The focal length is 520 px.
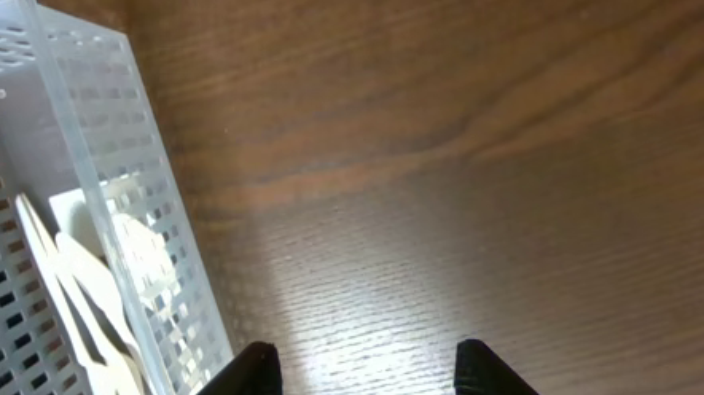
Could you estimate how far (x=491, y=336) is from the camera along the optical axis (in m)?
0.31

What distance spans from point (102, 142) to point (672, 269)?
31.1 cm

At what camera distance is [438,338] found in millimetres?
318

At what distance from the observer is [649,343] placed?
303 millimetres

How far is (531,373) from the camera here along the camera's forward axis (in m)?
0.32

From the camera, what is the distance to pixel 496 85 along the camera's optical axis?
28.3cm

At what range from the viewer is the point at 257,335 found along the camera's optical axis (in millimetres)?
333

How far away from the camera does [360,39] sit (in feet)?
0.94

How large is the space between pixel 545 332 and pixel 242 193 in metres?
0.20

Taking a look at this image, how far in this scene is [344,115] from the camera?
11.69 inches

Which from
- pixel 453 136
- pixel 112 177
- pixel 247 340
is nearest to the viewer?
pixel 112 177

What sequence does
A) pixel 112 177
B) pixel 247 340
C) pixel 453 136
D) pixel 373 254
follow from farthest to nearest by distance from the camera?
pixel 247 340
pixel 373 254
pixel 453 136
pixel 112 177

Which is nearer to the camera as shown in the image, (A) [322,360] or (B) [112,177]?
(B) [112,177]

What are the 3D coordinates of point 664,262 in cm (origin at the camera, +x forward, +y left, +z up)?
(29.2, -17.9, -3.7)

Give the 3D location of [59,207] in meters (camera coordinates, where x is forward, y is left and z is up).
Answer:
(0.326, 0.184, -0.006)

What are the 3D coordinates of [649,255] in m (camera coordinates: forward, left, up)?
(0.292, -0.170, -0.033)

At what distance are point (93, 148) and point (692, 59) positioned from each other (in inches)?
11.86

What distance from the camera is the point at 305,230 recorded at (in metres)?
0.31

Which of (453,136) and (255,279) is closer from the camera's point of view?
(453,136)

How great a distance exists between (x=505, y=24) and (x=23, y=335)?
335 millimetres

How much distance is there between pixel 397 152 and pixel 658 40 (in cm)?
15.0

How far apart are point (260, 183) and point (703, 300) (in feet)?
0.88
